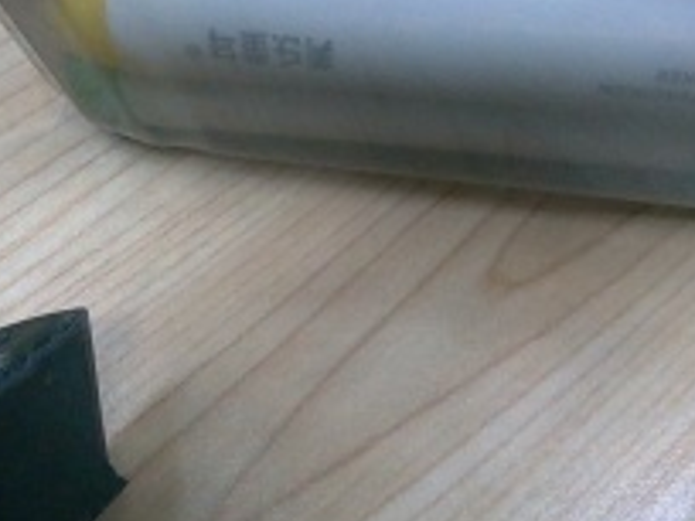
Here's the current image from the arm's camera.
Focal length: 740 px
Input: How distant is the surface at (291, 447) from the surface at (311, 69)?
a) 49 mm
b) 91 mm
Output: a) 49 mm
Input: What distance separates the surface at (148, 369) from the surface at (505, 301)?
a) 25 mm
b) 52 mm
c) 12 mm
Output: b) 52 mm
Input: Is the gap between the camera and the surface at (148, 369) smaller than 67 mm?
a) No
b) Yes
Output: a) No
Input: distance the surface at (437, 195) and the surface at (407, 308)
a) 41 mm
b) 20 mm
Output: b) 20 mm
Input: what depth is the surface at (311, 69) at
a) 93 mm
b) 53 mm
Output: a) 93 mm
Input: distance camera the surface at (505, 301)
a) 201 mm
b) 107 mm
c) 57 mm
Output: b) 107 mm
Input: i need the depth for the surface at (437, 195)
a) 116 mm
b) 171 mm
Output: a) 116 mm
